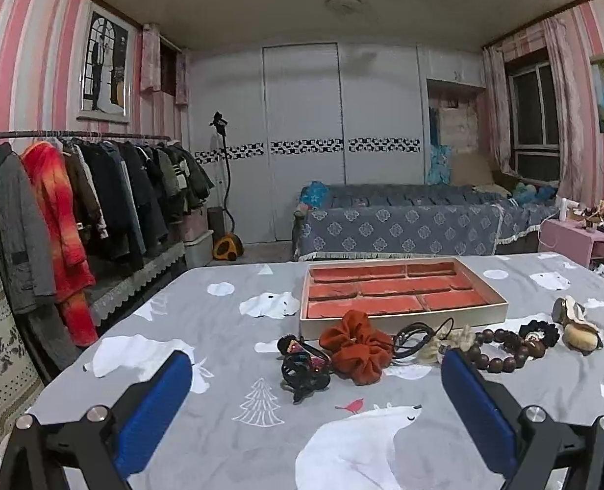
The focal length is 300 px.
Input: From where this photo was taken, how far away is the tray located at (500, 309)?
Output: It's roughly 39.0 cm from the lens.
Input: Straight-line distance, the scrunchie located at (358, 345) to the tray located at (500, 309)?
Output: Somewhere around 25.0 cm.
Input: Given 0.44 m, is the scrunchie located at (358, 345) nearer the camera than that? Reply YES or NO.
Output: YES
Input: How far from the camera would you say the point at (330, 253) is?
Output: 174.5 cm from the camera.
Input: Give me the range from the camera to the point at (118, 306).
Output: It's about 160.7 cm away.
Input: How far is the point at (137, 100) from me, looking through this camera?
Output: Around 237.4 cm.
